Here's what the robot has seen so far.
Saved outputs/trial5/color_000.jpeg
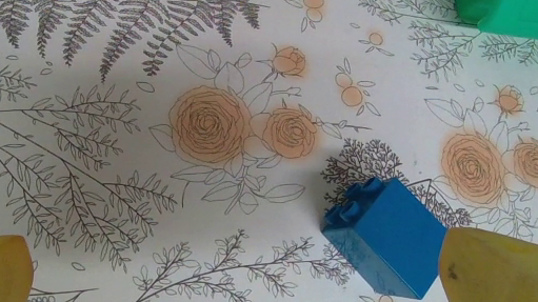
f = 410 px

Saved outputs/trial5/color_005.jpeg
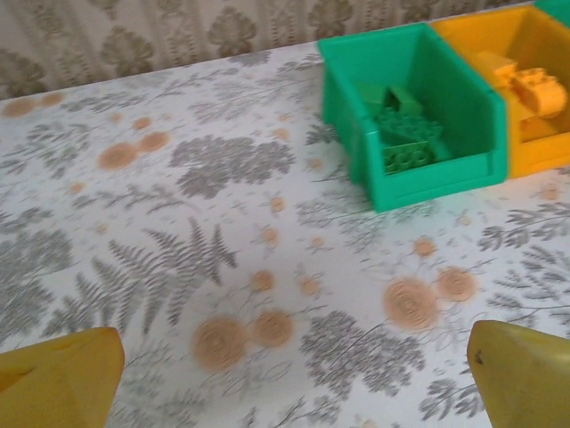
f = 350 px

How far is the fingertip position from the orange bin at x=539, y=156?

30.6 cm

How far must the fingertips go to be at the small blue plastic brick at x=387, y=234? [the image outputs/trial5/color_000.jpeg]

9.9 cm

